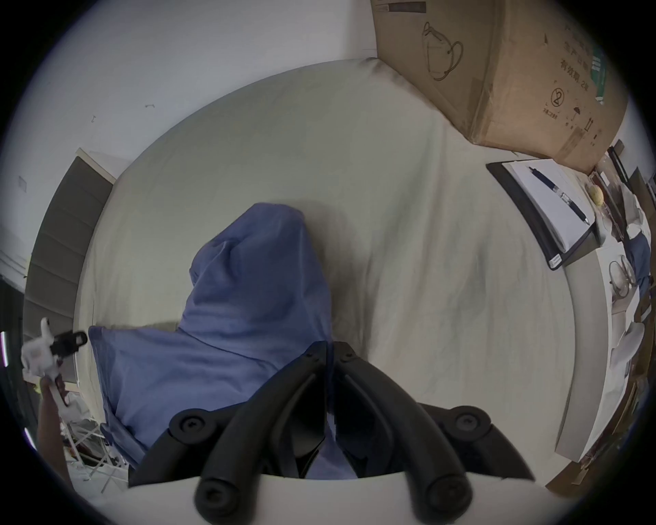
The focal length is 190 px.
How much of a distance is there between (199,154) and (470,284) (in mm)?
501

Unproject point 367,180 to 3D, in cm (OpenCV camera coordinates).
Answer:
(4.5, -9.2, 20.3)

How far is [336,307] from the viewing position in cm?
16.1

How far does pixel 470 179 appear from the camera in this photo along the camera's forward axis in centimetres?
18.2

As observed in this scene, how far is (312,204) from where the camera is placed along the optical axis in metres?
0.203

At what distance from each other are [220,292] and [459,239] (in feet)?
0.770

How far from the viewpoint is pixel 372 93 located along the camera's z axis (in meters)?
0.285

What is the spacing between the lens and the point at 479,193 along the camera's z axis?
17.4 cm

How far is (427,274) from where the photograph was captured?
157 millimetres

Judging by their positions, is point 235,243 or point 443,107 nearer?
point 235,243

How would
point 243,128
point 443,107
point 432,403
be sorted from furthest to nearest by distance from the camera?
1. point 243,128
2. point 443,107
3. point 432,403

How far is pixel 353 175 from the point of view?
0.208 meters

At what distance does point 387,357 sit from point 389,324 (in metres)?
0.027

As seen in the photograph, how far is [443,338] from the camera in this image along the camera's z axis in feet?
0.446

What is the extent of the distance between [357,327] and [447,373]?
9.0 centimetres

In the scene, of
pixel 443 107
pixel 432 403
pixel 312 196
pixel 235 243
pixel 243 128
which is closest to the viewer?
pixel 432 403

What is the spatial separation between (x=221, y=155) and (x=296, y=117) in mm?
151

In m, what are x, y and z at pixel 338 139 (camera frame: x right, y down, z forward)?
(0.015, -0.172, 0.237)

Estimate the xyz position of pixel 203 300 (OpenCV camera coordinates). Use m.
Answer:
(-0.121, 0.037, 0.163)

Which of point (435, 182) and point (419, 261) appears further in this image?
point (435, 182)

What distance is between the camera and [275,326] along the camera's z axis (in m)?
0.153

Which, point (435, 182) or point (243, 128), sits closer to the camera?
point (435, 182)

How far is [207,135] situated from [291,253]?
0.429 m
